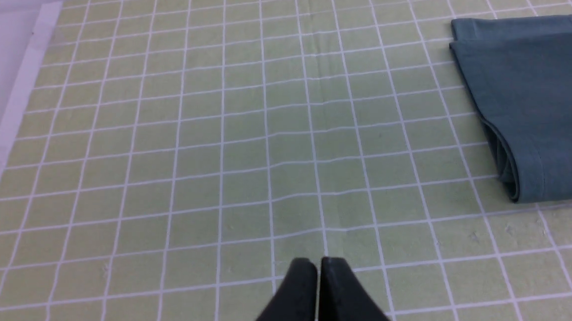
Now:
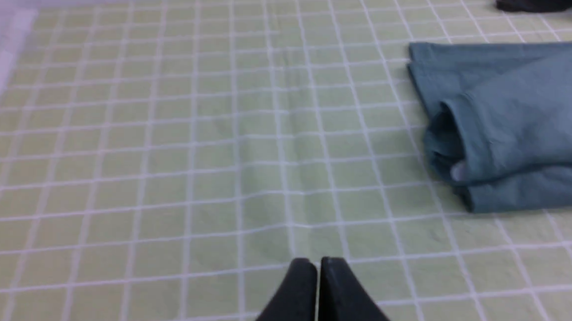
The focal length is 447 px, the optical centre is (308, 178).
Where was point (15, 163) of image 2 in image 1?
[49, 168]
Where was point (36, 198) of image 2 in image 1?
[70, 204]
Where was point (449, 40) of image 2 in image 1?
[495, 15]
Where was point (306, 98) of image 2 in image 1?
[338, 88]
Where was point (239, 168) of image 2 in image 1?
[270, 168]
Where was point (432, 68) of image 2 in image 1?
[475, 48]
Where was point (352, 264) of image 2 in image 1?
[390, 272]
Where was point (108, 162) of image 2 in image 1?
[138, 164]
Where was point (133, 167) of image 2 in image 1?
[163, 169]
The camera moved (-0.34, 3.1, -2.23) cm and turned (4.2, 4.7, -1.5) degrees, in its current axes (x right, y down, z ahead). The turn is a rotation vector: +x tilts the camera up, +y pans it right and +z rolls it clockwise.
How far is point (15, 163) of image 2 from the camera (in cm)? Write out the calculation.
In image 1: (49, 168)
Lens distortion: small
Corrected for the turn = (49, 168) rotated by (-4.2, -4.7, 1.5) degrees = (-3, 193)
Parallax in y = 193 − 163 = 30 px
Pixels from centre = 193 − 178 = 15 px
Depth = (focal length × move down − pixels from centre × move ahead) ÷ parallax = (447 × 3.1 − 15 × (-2.23)) ÷ 30 = (1385.7 − (-33.45)) ÷ 30 = 1419.15 ÷ 30 = 47.3 cm
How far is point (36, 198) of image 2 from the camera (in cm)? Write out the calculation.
In image 1: (70, 204)
Lens distortion: small
Corrected for the turn = (70, 204) rotated by (-4.2, -4.7, 1.5) degrees = (18, 232)
Parallax in y = 232 − 198 = 34 px
Pixels from centre = 232 − 178 = 54 px
Depth = (focal length × move down − pixels from centre × move ahead) ÷ parallax = (447 × 3.1 − 54 × (-2.23)) ÷ 34 = (1385.7 − (-120.42)) ÷ 34 = 1506.12 ÷ 34 = 44.3 cm
